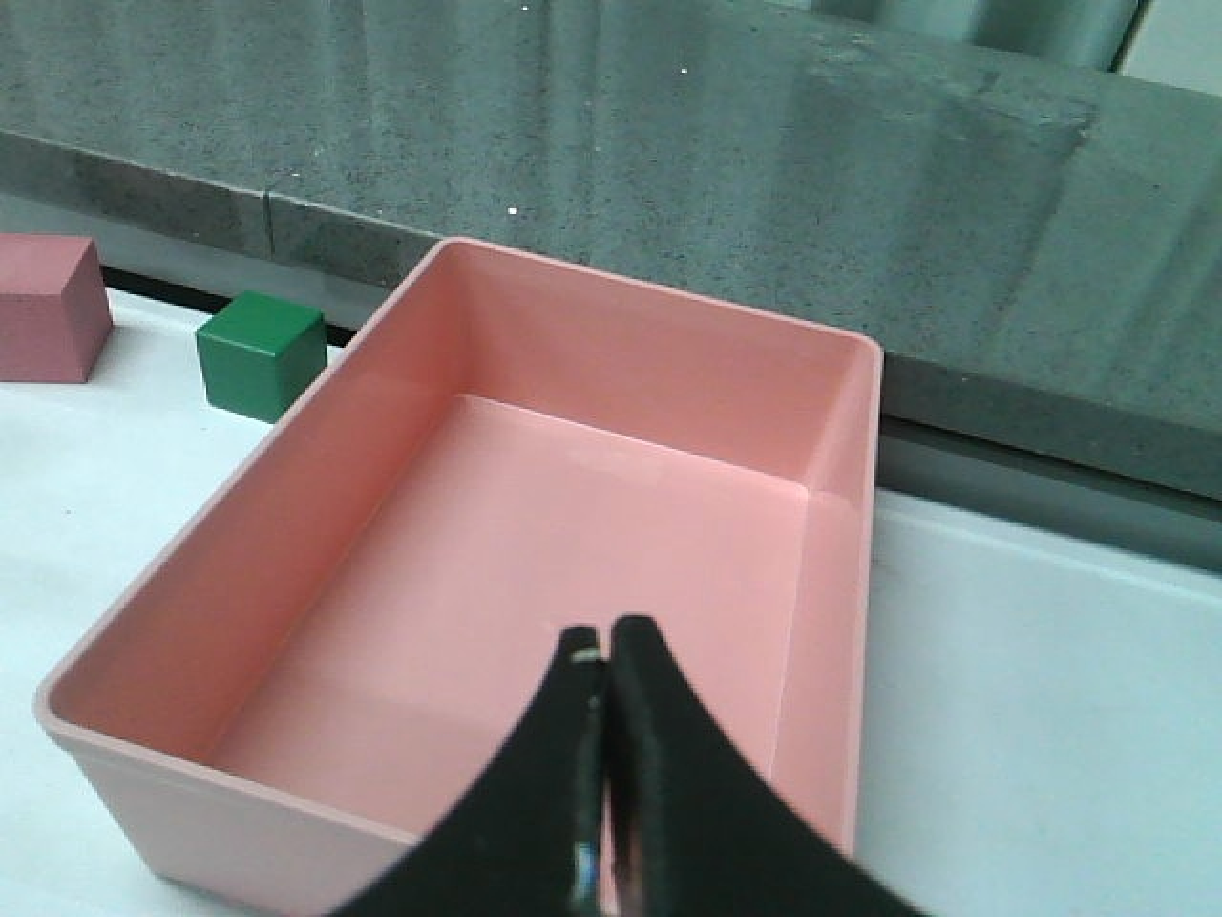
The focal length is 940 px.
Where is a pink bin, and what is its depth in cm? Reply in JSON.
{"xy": [545, 444], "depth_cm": 53.5}
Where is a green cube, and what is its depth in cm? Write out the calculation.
Pixel: (260, 348)
Opposite edges: (242, 412), (275, 298)
Span in the image = sqrt((275 - 242)**2 + (412 - 298)**2) = 119 px
Real span ~ 6.7 cm
Distance from the camera = focal length * real span / span in the image = 940 * 6.7 / 119 = 52.9 cm
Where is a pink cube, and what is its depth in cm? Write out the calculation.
Pixel: (58, 323)
Opposite edges: (56, 235), (56, 381)
Span in the image = 381 - 235 = 146 px
Real span ~ 8.2 cm
Distance from the camera = focal length * real span / span in the image = 940 * 8.2 / 146 = 52.8 cm
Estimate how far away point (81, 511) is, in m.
0.47
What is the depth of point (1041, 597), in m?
0.50
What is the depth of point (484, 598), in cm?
44.2
